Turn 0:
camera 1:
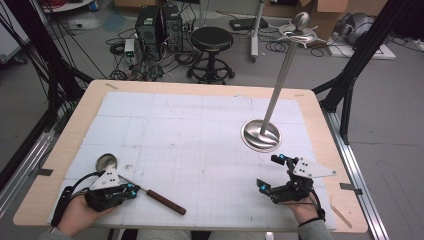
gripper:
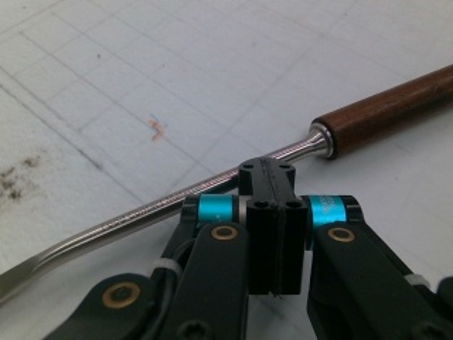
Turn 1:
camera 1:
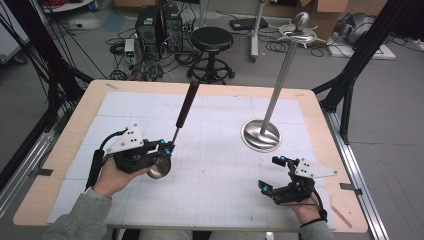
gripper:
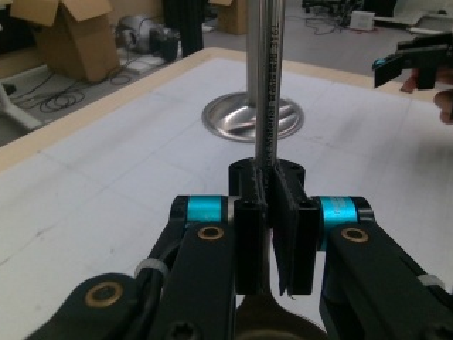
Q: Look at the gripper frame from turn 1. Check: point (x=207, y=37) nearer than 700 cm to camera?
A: Yes.
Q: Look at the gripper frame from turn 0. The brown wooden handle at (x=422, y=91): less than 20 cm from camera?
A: Yes.
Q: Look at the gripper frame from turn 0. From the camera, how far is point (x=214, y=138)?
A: Roughly 12.5 cm.
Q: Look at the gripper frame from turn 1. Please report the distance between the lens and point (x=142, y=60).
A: About 236.6 cm from the camera.
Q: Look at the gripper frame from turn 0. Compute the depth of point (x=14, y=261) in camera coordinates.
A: 9.9 cm, roughly.
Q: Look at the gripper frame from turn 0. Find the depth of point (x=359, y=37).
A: It's roughly 16.0 cm from the lens.
